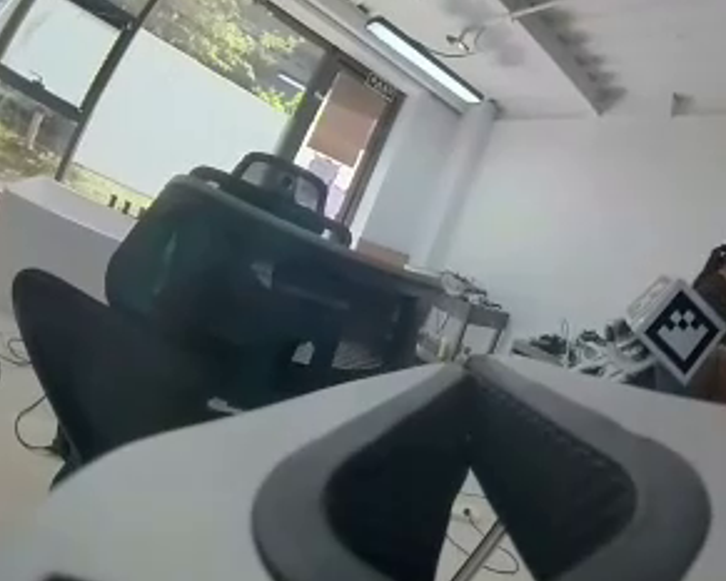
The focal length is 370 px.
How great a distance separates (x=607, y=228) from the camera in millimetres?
3637

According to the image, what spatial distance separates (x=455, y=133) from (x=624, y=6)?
3.661 metres

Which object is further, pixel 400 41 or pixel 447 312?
pixel 447 312

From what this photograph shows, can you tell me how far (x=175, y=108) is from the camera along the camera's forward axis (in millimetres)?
4270

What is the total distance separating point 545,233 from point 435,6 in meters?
3.164

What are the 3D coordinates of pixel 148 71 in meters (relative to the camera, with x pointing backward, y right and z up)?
(-3.952, -2.759, 2.368)

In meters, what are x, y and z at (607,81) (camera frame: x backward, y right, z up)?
(-3.244, 2.825, 2.356)

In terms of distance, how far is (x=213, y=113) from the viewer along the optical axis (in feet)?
14.756

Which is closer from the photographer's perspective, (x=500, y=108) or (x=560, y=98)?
(x=560, y=98)

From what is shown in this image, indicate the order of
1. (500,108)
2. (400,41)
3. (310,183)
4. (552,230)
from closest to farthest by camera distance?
1. (310,183)
2. (400,41)
3. (552,230)
4. (500,108)

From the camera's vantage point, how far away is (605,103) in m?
3.636

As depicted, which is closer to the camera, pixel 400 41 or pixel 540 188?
pixel 400 41

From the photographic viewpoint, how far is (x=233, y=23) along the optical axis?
413.1 centimetres

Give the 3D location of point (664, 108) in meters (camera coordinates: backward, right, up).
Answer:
(-2.988, 3.432, 1.916)

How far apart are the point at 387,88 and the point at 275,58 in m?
1.817

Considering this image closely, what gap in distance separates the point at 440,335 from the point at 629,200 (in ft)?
9.603

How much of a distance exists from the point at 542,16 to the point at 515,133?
231.6 centimetres

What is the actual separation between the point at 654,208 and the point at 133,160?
19.951 ft

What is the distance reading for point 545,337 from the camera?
3575 mm

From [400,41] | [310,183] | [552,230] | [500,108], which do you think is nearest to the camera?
[310,183]

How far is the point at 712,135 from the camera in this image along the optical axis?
2594 millimetres

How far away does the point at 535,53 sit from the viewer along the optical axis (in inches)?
120.07

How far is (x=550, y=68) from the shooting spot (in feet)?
10.455
